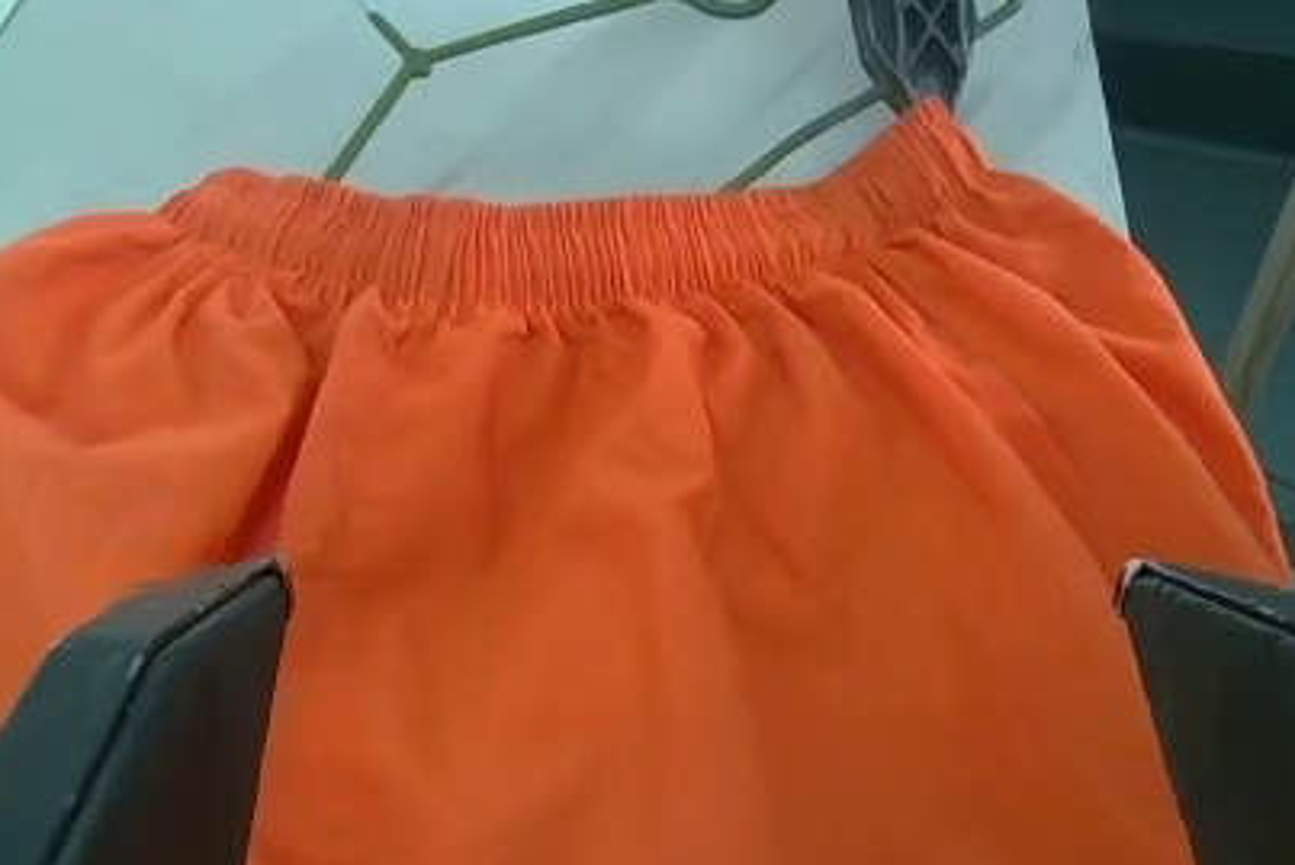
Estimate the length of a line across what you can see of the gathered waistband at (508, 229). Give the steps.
True size ≈ 19.7 cm
Opposite edges: (240, 255), (976, 184)
Size in the image = √((976 − 240)² + (255 − 184)²) = 739 px
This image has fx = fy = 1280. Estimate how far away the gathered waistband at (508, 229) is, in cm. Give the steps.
Distance from the camera = focal length × true size ÷ size in the image = 1280 × 19.7 ÷ 739 = 34.1 cm
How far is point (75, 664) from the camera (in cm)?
7.7
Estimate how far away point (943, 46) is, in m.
0.341
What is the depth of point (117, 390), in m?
0.333
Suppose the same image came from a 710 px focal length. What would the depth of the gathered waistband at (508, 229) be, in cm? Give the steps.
Distance from the camera = focal length × true size ÷ size in the image = 710 × 19.7 ÷ 739 = 18.9 cm
